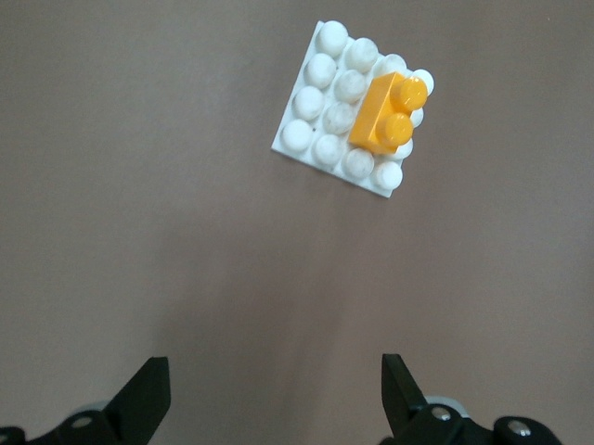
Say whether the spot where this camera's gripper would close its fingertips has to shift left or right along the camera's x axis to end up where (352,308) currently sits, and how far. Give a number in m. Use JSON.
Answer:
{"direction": "right", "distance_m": 0.063}

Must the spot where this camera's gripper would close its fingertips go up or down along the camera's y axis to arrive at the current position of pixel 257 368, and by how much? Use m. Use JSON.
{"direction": "down", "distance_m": 0.073}

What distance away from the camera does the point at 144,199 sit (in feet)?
1.01

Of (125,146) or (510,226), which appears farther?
(510,226)

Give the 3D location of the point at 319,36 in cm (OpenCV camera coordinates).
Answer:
(1.8, -17.2, 32.3)

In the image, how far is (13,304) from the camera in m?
0.29

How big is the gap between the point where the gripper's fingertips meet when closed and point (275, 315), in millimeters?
180

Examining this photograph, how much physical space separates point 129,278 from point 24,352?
0.321 ft

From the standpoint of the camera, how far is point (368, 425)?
0.38 meters

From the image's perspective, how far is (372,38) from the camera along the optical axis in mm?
352

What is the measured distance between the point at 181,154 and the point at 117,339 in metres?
0.17

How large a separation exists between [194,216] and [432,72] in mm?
282

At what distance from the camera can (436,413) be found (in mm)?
104

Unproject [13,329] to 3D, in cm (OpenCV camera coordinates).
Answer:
(-23.0, 8.3, 28.7)

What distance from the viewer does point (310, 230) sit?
348mm

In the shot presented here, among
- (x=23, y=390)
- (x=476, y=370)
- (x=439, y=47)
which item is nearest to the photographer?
(x=23, y=390)

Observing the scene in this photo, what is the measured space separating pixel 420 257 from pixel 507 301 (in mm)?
129

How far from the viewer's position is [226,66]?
0.32 metres

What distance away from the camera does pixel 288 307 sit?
0.34 meters

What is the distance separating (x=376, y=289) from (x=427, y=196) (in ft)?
0.37

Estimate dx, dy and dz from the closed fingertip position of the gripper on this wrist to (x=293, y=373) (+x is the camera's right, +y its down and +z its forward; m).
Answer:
(0.004, 0.081, 0.186)

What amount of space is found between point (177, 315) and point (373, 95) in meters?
0.26

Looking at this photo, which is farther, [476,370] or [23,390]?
[476,370]

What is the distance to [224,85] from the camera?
0.32 metres

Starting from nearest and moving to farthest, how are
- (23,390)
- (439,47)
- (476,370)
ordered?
(23,390)
(439,47)
(476,370)

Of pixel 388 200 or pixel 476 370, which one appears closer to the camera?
pixel 388 200

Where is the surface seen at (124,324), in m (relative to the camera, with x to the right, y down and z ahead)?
(-0.151, 0.085, 0.308)
